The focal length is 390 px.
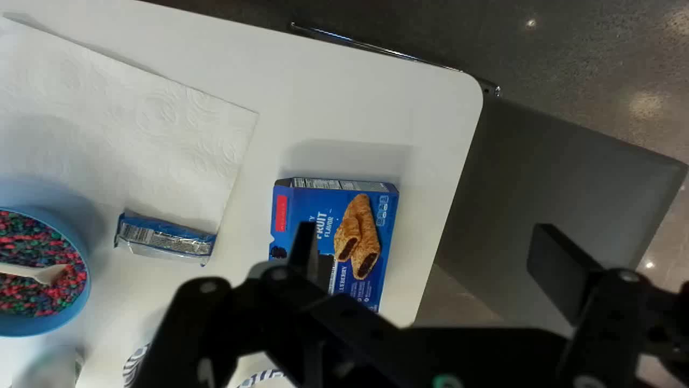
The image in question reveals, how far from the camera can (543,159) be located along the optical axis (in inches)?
29.01

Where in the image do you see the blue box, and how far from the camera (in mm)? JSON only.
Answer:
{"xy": [334, 231], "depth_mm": 535}

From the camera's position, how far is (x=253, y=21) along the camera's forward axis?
1132mm

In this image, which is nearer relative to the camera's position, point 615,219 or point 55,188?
point 55,188

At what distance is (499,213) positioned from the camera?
0.816 metres

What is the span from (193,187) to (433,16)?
1.002m

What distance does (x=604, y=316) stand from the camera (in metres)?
0.090

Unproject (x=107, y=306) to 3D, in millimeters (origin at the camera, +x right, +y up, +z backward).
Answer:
(-341, -158, -564)

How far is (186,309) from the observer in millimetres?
98

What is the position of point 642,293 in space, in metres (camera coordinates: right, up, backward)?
(0.080, -0.026, -0.107)

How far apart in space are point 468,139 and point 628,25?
1211 millimetres

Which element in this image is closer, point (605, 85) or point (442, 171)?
point (442, 171)

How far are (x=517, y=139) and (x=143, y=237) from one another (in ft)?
2.251

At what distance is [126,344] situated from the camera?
594mm

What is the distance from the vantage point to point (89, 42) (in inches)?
17.22

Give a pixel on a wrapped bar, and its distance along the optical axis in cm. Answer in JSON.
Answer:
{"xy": [164, 237], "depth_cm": 51.9}

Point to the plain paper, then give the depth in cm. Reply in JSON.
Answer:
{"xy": [161, 124], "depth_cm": 48.3}

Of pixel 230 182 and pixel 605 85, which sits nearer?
pixel 230 182

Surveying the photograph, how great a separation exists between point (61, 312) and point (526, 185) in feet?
2.552

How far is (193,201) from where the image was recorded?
527 millimetres
